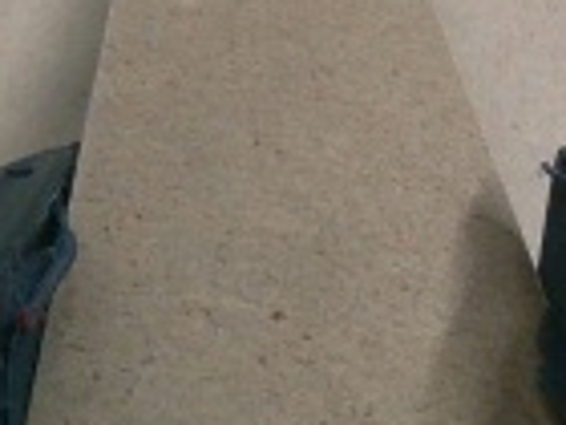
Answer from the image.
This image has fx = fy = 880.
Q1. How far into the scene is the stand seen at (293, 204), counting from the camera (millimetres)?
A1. About 98 mm

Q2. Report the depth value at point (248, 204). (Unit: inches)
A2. About 3.8 in

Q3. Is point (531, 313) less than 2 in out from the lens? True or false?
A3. False

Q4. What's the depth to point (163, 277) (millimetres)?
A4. About 88 mm

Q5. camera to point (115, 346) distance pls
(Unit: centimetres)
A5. About 8.2 cm

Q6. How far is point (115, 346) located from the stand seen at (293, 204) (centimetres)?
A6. About 2.7 cm

